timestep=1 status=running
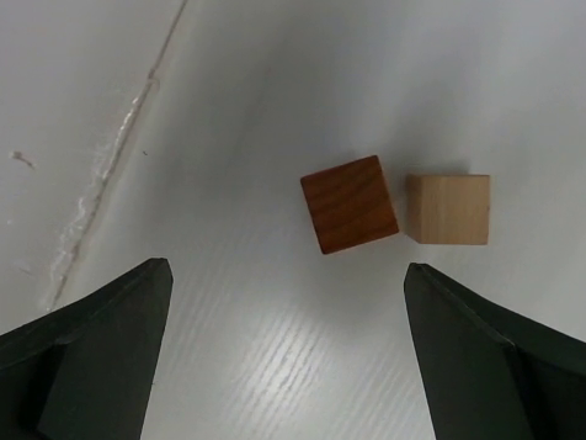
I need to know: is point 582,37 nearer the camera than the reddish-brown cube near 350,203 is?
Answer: nope
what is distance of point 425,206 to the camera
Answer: 0.201 m
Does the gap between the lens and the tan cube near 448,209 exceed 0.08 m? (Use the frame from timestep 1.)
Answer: yep
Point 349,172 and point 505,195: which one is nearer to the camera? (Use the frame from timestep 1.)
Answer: point 349,172
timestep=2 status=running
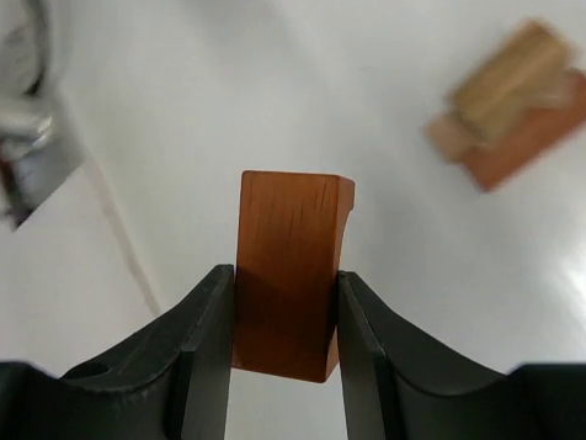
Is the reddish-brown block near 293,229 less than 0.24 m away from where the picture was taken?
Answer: yep
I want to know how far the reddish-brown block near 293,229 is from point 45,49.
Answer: 0.501 m
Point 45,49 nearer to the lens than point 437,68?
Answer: nope
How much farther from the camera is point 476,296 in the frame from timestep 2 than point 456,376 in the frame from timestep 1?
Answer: 0.215 m
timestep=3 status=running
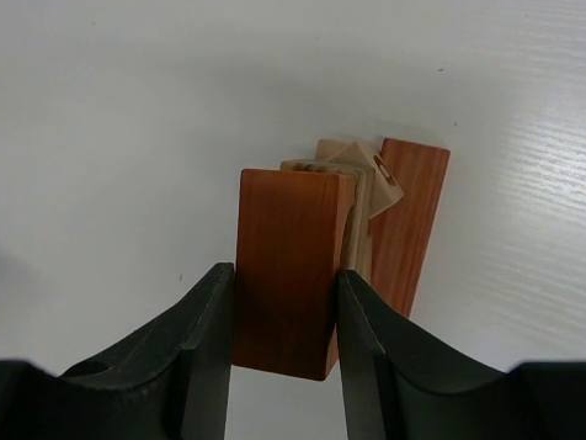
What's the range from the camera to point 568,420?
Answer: 0.032 m
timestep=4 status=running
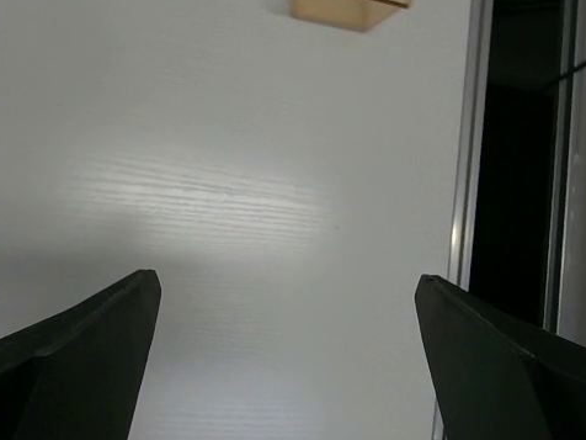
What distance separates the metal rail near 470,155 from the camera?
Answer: 0.466 m
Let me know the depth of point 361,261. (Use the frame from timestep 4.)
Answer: 0.423 m
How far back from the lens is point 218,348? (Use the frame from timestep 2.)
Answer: 0.109 m
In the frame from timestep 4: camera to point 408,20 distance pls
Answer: 0.437 m
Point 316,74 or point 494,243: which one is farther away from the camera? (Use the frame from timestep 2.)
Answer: point 316,74
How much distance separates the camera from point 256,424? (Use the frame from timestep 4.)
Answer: 0.392 m
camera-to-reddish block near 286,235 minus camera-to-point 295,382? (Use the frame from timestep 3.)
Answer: -0.127 m
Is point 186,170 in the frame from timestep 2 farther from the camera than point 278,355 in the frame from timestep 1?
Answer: yep
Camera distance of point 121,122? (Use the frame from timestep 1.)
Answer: 0.231 m
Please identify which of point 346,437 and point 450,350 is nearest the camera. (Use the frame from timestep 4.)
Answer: point 450,350
